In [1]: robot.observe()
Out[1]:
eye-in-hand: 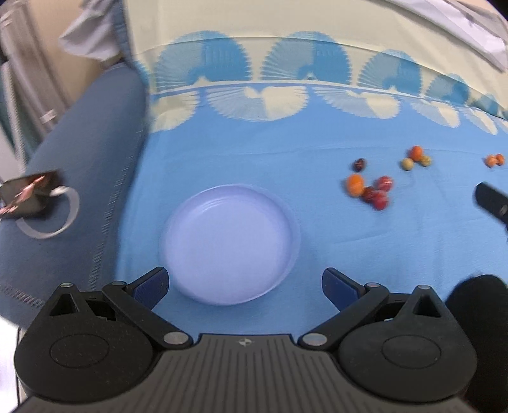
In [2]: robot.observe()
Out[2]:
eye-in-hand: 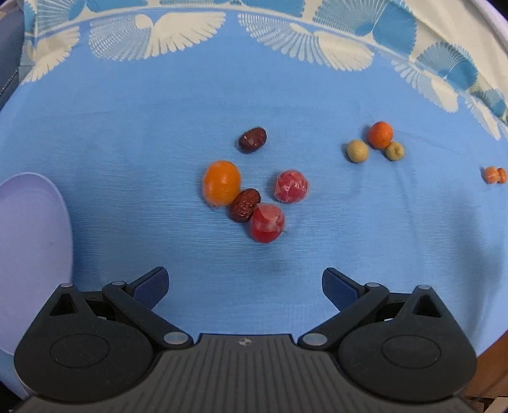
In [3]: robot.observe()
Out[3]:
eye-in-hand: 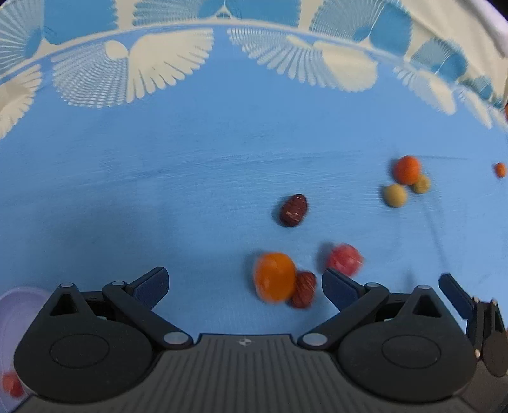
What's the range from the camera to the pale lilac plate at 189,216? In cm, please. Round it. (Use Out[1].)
~38 cm

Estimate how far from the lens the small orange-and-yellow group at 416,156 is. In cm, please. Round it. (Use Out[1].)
~42 cm

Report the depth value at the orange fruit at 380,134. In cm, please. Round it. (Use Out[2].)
~25 cm

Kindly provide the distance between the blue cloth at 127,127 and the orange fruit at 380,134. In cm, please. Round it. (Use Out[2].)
~31 cm

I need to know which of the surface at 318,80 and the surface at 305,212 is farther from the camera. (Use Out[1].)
the surface at 318,80

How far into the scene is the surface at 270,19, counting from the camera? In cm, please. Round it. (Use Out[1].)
~46 cm

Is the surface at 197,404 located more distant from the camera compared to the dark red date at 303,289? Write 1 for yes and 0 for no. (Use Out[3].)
0

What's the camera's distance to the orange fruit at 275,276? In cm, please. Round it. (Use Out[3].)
~17 cm

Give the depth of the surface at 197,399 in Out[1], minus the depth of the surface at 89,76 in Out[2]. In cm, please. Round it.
-23 cm

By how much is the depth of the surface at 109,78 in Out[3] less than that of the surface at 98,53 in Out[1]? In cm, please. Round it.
23 cm

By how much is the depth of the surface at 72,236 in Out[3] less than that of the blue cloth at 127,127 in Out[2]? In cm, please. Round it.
6 cm

